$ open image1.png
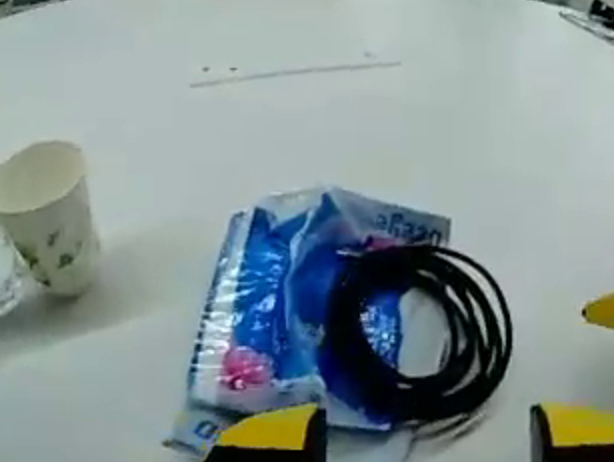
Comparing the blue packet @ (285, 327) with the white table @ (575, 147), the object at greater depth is the white table.
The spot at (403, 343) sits 239 millimetres from the camera.
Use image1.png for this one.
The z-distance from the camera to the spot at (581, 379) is 221 millimetres.
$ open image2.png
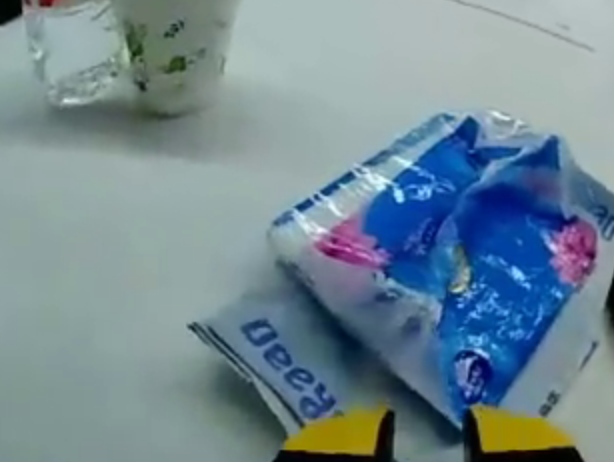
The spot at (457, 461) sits 128 millimetres from the camera.
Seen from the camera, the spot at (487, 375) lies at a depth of 142 millimetres.
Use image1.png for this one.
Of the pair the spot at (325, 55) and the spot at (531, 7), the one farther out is the spot at (531, 7).
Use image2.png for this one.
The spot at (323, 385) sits 132 millimetres from the camera.
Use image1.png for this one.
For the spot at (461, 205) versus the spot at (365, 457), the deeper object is the spot at (461, 205).
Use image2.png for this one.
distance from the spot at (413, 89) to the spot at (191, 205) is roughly 166 millimetres
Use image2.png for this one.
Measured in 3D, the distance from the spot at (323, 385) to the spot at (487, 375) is 63 millimetres.
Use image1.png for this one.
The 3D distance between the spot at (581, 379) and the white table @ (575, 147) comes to 340 millimetres.
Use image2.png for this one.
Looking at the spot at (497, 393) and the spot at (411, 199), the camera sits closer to the spot at (497, 393).
